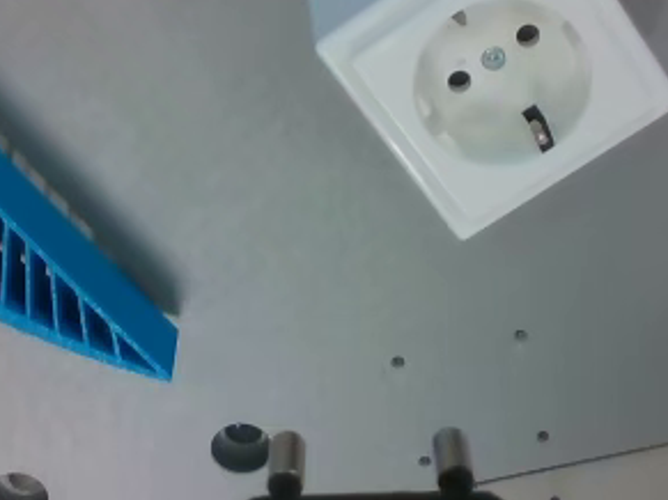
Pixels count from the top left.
I'd like the distance from the camera to the spot at pixel (x=407, y=14). Roughly is fine. 31 cm from the camera.
What distance separates the spot at pixel (x=90, y=370) from the camera? Roughly is fine. It's 40 cm away.
Measure the white socket at (x=494, y=42) to the spot at pixel (x=129, y=290), straight line. Roughly is fine. Just about 12 cm.
Find the distance between the spot at pixel (x=311, y=244) and the spot at pixel (x=407, y=14). Roughly is fine. Approximately 9 cm.
